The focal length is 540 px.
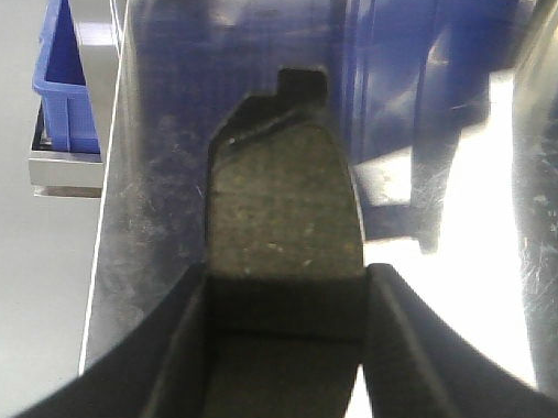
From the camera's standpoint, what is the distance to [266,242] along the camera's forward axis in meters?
0.108

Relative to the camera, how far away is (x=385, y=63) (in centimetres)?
50.8

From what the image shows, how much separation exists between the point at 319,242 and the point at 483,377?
4.1 centimetres

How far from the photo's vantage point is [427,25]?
1.814 ft

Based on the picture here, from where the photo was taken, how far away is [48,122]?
2.962 ft

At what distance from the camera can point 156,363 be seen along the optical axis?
81 mm

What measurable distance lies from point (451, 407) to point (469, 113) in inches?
17.65

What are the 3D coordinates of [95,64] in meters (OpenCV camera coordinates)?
(-0.237, -0.187, 0.698)

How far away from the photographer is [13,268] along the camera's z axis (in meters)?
1.162

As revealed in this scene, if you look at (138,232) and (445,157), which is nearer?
(138,232)

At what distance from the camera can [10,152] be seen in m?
1.306

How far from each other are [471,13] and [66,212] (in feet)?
3.168

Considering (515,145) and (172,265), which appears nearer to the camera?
(172,265)

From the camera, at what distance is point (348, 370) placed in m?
0.119

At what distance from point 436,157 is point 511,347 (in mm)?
158

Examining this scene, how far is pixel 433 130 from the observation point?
461mm

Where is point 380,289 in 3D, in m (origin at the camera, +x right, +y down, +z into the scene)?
(0.020, 0.016, 0.107)

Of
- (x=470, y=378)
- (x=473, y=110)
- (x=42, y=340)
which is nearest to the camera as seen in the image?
(x=470, y=378)

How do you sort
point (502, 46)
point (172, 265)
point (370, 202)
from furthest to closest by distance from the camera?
point (502, 46), point (370, 202), point (172, 265)

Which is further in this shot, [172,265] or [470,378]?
[172,265]

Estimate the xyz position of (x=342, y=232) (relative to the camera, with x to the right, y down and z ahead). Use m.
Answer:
(0.013, 0.005, 0.110)

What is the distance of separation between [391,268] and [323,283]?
3.6 cm

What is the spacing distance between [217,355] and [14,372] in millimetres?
1090
